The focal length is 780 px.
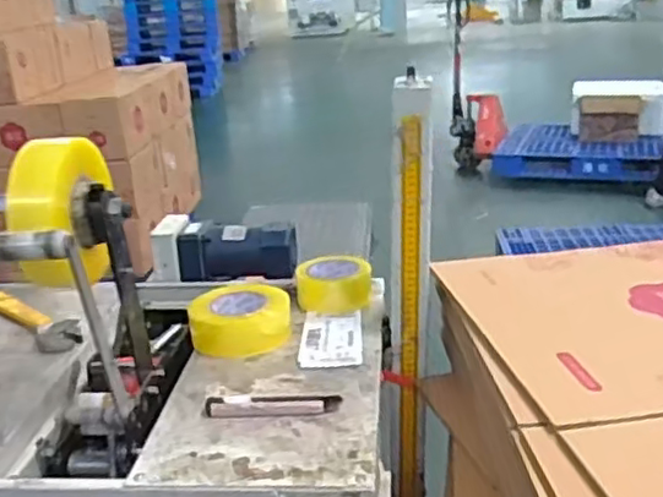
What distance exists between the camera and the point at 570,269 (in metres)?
1.055

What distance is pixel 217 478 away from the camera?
79.5 cm

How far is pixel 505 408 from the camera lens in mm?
762

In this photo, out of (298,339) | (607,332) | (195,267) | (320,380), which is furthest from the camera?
(195,267)

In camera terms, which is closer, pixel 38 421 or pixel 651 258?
pixel 38 421

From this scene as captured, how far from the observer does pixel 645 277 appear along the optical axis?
3.334ft

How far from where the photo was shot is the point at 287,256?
1287mm

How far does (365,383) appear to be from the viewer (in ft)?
3.074

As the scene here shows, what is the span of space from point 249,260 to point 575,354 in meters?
0.614

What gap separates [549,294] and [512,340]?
141mm

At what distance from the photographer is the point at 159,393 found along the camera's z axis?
986 millimetres

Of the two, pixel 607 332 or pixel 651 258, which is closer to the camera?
pixel 607 332

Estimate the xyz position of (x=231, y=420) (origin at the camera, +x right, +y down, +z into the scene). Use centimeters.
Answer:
(-11.3, 19.4, 87.7)

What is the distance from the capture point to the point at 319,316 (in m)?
1.124

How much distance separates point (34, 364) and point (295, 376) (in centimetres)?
36.0

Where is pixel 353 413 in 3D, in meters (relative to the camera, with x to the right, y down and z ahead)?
(0.025, 0.188, 0.886)

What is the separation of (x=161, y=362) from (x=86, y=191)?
0.948ft

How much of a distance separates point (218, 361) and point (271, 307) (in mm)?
114

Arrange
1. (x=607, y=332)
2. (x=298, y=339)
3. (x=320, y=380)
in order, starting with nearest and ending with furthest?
(x=607, y=332) → (x=320, y=380) → (x=298, y=339)

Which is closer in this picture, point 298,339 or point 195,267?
point 298,339

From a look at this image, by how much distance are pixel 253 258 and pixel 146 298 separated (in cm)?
18.5

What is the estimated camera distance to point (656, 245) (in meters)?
1.096

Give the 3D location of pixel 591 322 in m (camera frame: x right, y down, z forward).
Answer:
(0.300, 0.086, 0.897)
